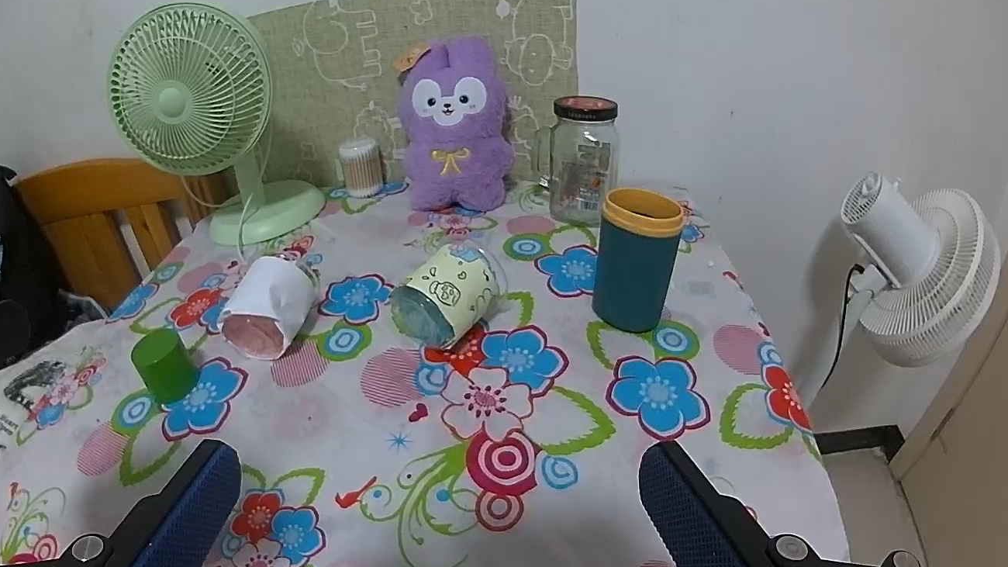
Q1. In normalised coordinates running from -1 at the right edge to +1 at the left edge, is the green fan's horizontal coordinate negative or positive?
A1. Positive.

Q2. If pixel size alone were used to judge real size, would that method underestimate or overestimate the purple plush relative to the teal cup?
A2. Underestimate.

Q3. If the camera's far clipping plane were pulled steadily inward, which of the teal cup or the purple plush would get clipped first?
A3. The purple plush.

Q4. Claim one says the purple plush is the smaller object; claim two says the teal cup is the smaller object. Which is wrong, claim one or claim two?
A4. Claim one.

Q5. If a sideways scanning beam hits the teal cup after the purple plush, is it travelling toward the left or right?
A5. Right.

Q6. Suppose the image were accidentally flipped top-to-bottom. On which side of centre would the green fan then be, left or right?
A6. Left.

